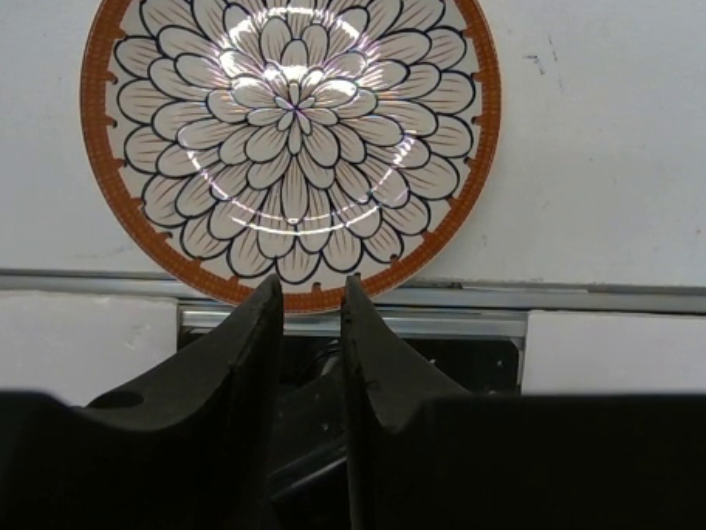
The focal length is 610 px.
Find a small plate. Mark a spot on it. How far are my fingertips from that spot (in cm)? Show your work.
Where the fingertips would meet: pixel (310, 290), depth ~ 14.9 cm
Small plate: pixel (293, 81), depth ~ 31.8 cm
Forward = object depth - fingertip depth = 31.8 - 14.9 = 16.9 cm
Right of the fingertips ~ -1.6 cm
Down from the fingertips ~ -9.1 cm
Total distance = sqrt(forward**2 + right**2 + down**2) = sqrt(16.9**2 + (-1.6)**2 + (-9.1)**2) = 19.3 cm
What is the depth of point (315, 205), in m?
0.327
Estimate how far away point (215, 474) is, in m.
0.065
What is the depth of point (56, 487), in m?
0.036
